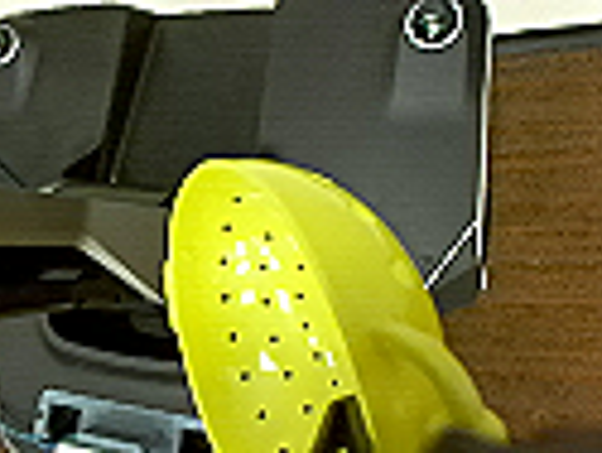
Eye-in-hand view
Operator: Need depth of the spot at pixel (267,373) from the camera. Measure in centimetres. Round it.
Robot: I'd estimate 21 centimetres.
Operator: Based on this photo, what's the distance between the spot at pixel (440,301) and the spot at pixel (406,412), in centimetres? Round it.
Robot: Around 30 centimetres, point to point.
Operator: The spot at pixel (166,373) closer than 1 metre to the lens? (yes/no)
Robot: yes
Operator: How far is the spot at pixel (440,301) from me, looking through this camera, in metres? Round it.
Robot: About 0.39 metres.
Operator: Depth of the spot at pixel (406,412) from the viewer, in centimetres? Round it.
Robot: Maybe 11 centimetres.
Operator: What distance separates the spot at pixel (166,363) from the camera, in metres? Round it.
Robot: That's 0.44 metres.
